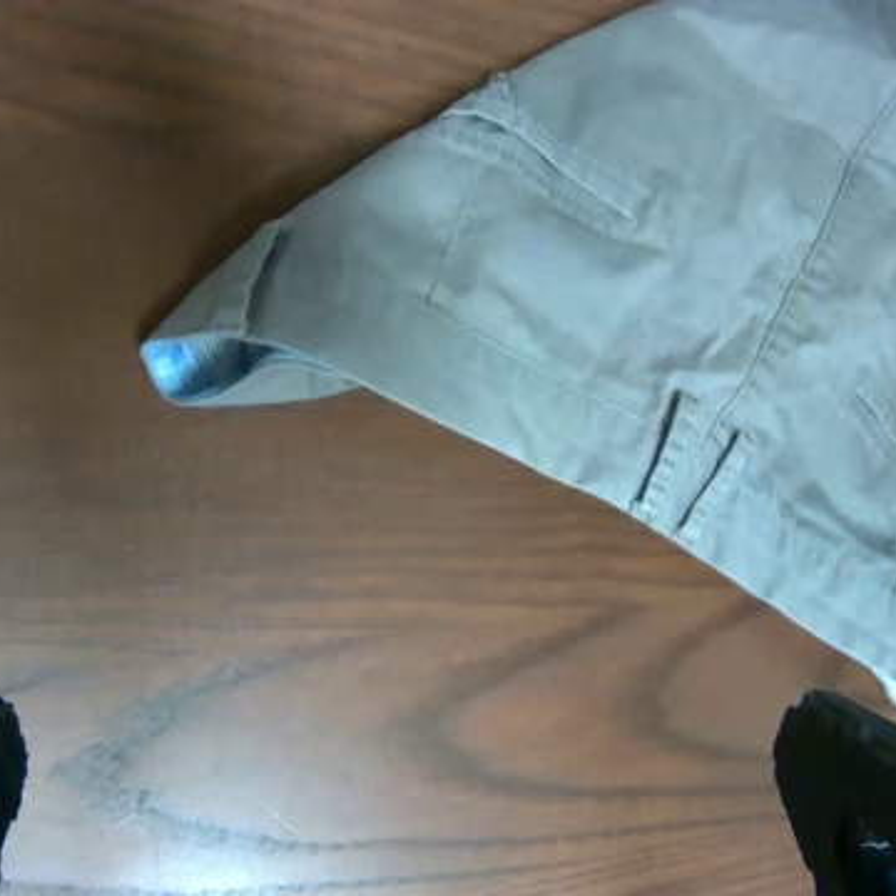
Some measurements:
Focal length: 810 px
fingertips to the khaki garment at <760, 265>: 33 centimetres
